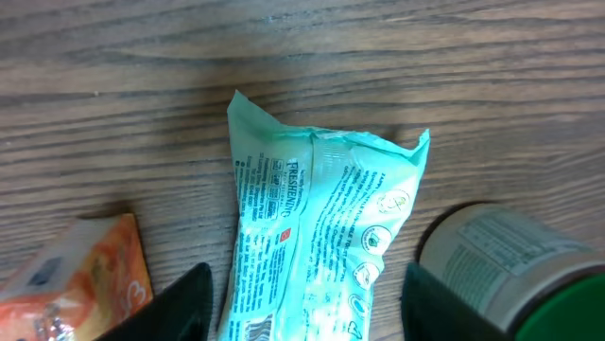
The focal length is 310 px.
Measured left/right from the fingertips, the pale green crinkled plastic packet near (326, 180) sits 9 millimeters to the right.
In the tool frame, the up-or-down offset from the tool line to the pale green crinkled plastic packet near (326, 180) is 19 millimeters up.
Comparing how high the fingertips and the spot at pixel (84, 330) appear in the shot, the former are higher.
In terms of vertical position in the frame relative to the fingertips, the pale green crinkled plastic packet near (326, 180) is further up.
